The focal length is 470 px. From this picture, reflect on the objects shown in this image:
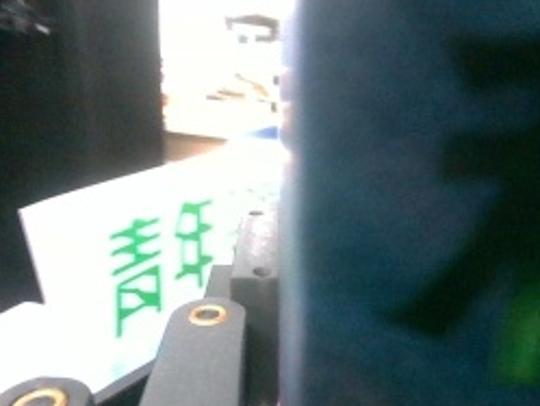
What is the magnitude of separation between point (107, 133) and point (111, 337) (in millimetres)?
1309

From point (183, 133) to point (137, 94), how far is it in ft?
1.366

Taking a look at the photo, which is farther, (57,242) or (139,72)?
(139,72)

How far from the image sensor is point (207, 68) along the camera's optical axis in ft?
6.104

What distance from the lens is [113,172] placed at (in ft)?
4.808

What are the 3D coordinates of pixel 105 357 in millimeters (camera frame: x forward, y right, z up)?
(217, -76, -71)

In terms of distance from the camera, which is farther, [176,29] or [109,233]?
[176,29]

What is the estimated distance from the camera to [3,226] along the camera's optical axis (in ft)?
4.386

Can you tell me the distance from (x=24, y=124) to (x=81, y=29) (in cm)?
31.8

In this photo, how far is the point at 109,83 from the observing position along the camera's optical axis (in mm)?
1399

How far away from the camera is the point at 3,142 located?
4.318ft

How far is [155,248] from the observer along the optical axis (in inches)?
9.59

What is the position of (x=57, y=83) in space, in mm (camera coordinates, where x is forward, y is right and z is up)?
(1438, -644, 362)

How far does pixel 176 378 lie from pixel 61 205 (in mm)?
164

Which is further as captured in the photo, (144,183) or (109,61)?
(109,61)

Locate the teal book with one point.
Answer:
(512,216)

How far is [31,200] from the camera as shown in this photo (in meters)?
1.403

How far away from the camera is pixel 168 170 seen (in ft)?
0.841
